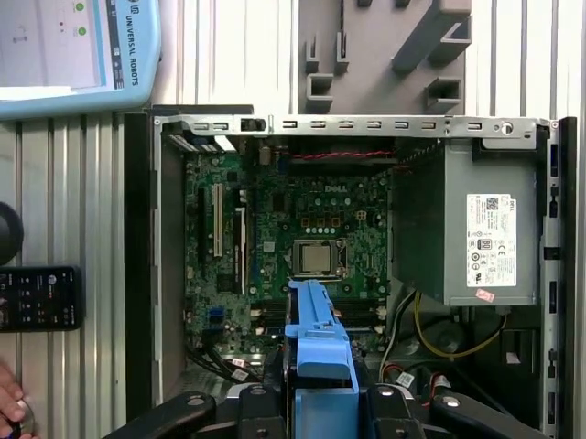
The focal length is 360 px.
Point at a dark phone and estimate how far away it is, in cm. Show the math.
Position in the image: (41, 297)
Edge pixels: (41, 267), (42, 331)
Span in the image = sqrt((42 - 41)^2 + (331 - 267)^2) = 64 px
Actual span ≈ 7.8 cm
Depth = focal length * actual span / span in the image = 360 * 7.8 / 64 = 43.9 cm
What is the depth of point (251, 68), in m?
0.449
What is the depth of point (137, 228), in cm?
27.9
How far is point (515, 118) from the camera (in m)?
0.286
